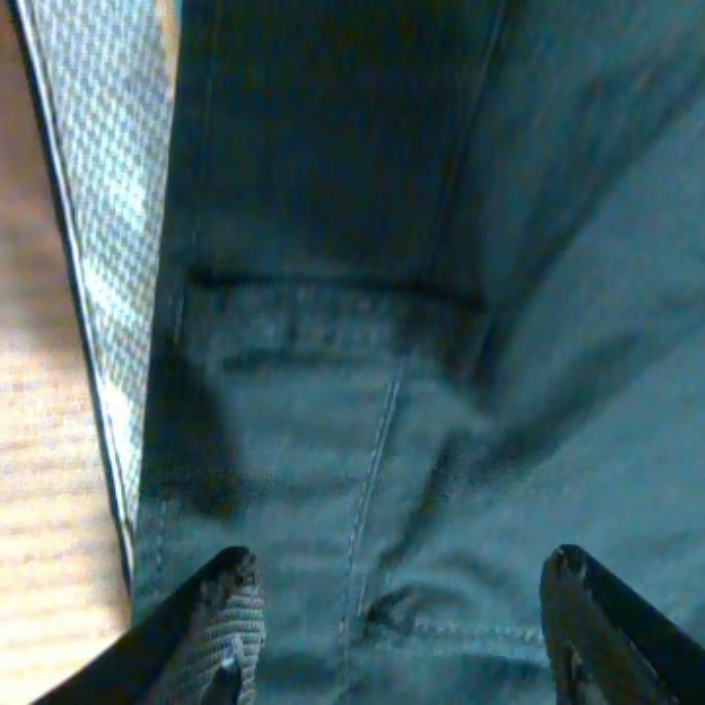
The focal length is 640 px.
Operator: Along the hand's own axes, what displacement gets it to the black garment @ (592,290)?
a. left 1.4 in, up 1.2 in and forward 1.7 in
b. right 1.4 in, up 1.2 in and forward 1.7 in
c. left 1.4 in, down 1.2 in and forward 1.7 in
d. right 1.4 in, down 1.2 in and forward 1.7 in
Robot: b
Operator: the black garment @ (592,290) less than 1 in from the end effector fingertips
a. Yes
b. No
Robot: b
